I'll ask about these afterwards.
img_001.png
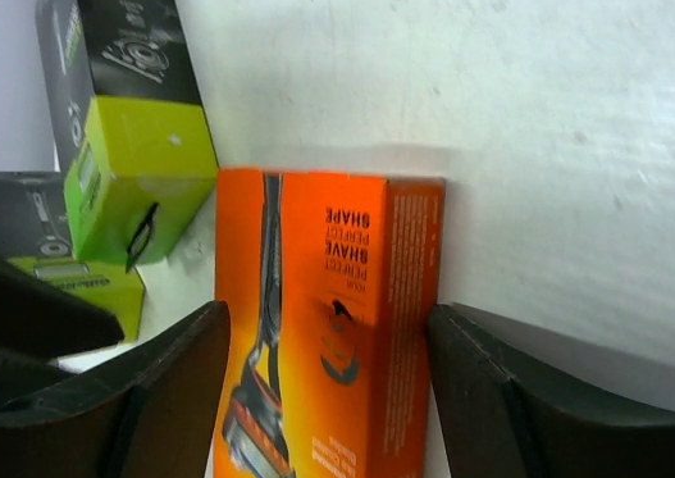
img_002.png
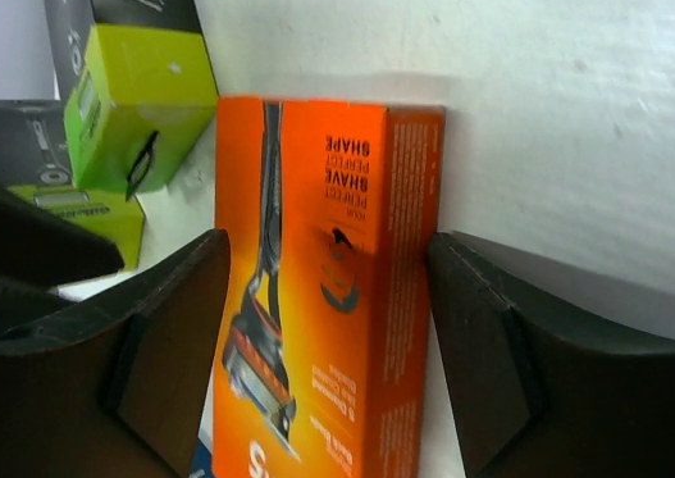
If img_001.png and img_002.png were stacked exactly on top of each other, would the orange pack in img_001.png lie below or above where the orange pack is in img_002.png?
below

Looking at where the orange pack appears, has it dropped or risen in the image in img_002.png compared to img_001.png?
risen

